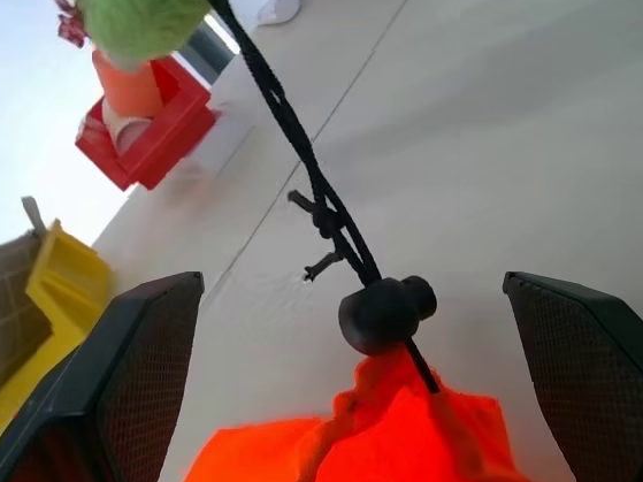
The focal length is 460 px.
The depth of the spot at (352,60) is 0.380 meters.
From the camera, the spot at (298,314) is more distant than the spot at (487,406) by 0.117 meters.
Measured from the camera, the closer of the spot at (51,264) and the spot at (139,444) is the spot at (139,444).
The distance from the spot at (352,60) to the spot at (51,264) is 0.309 meters.
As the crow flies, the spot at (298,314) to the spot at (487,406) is 0.128 meters.
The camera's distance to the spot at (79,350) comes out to 0.064 meters.
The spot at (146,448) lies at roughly 0.068 meters from the camera.
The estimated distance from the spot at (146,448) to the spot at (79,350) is 0.018 meters.
